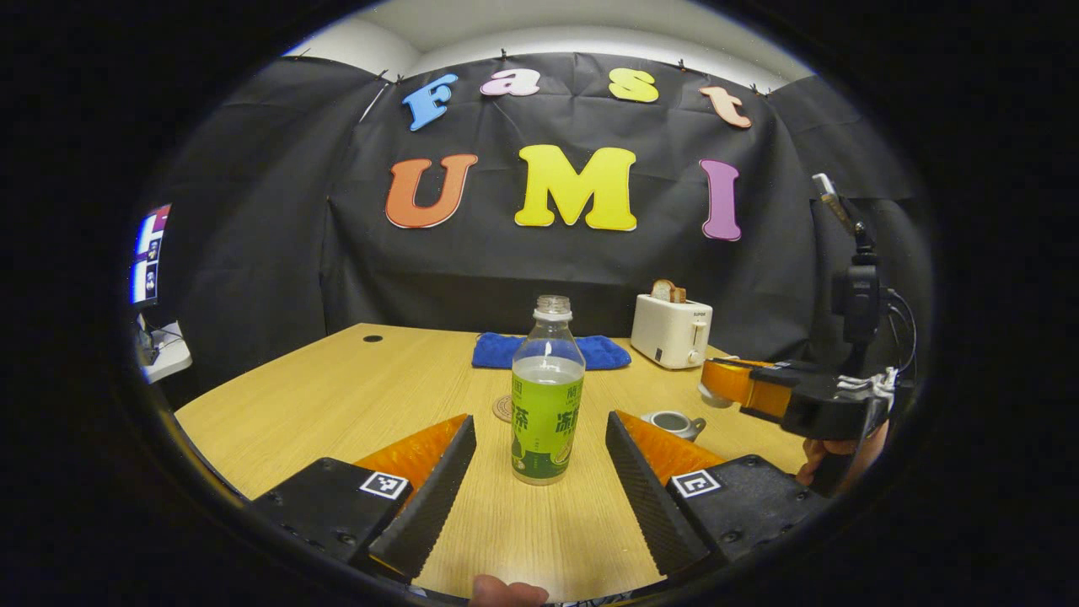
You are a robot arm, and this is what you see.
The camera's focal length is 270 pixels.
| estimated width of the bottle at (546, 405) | 4.9cm |
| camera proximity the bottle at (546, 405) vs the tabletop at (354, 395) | the bottle |
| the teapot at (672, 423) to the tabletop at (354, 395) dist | 41.7cm |
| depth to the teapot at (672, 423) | 21.7cm |
